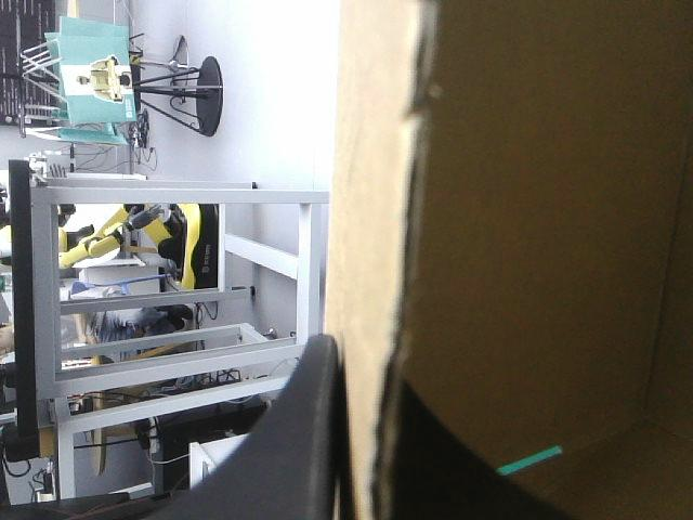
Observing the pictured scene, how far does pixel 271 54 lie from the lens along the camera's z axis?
8.064 ft

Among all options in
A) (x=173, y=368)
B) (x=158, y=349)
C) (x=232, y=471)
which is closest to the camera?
(x=232, y=471)

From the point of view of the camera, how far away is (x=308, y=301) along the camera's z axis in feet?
6.52

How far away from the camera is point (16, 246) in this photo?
1.42 metres

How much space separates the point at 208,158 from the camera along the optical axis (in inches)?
125.07

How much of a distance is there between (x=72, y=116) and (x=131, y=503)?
2087mm

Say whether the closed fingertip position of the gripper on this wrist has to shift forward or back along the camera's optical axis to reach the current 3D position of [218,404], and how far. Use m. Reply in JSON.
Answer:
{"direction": "forward", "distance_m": 1.864}

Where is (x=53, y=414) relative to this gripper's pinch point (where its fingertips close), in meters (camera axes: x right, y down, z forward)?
(-0.881, 0.523, 1.528)

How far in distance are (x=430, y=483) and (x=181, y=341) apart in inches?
108.91

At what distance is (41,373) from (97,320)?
1746mm

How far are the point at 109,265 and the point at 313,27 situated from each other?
223.0cm

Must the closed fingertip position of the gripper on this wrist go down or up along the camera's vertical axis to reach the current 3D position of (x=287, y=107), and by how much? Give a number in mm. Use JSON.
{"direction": "up", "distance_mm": 578}

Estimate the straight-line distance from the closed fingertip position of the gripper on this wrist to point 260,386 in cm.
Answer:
190.4

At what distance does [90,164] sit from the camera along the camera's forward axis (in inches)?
172.12

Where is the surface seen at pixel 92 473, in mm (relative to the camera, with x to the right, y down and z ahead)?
(-867, 839, 1877)

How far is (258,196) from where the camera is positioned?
6.060 feet

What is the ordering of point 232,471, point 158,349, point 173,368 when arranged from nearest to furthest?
point 232,471
point 173,368
point 158,349

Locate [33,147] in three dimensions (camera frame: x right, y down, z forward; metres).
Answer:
(-2.237, -0.612, 3.910)

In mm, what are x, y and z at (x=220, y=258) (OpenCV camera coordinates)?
(-677, 144, 2962)

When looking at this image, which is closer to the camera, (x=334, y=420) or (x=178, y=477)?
(x=334, y=420)

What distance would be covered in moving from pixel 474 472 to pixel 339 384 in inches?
1.40

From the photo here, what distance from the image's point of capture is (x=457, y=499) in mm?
61

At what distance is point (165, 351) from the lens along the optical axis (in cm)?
269.7

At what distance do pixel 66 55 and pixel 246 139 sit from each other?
102.1cm

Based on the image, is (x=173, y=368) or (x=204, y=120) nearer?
(x=173, y=368)

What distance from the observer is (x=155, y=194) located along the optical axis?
65.74 inches

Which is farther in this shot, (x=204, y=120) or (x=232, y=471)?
(x=204, y=120)
